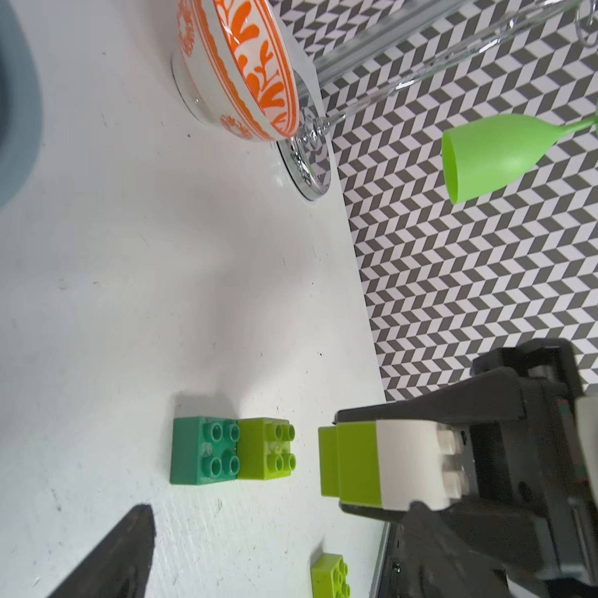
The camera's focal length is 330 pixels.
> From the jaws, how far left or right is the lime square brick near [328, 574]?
right by 5.3 cm
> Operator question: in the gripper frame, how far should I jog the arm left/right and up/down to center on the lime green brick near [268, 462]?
right by 0.3 cm, down by 6.6 cm
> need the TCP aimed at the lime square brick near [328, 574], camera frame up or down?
down
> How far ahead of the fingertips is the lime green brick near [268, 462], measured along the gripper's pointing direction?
~7.5 cm
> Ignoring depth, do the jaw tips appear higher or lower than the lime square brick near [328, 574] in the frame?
higher
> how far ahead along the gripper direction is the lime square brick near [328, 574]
~9.8 cm
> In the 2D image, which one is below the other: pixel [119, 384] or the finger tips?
the finger tips
